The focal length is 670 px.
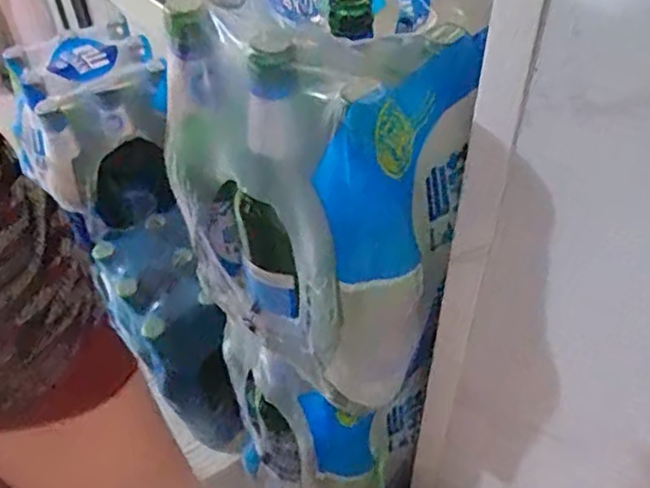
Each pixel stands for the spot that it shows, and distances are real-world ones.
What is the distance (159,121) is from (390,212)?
546 millimetres

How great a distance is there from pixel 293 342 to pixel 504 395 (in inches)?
5.85

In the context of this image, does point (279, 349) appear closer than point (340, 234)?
No

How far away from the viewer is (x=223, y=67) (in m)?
0.381

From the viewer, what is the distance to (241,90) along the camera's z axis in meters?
0.377

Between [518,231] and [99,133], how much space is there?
60.4 cm

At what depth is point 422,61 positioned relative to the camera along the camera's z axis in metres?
0.359

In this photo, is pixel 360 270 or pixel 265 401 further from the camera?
pixel 265 401

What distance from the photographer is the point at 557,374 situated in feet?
1.262

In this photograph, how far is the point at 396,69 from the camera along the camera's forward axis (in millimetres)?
368

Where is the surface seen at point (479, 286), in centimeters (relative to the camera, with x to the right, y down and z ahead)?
(9.2, 2.5, 40.1)

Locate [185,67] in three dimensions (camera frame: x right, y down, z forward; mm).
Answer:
(-85, -108, 404)

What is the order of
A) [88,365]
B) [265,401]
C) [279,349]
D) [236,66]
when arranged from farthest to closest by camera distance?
[265,401]
[279,349]
[236,66]
[88,365]

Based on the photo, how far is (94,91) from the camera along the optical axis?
30.79 inches

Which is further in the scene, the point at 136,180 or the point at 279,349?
the point at 136,180

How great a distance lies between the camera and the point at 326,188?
0.349m

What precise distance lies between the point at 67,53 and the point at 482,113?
672mm

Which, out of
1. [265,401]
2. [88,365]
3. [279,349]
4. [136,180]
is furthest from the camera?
[136,180]

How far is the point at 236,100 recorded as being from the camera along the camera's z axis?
383mm

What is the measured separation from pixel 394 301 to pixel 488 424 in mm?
138

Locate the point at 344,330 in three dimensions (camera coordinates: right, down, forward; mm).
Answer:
(12, 54, 418)

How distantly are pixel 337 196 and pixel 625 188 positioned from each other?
5.46 inches

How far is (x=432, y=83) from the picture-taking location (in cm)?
36.6
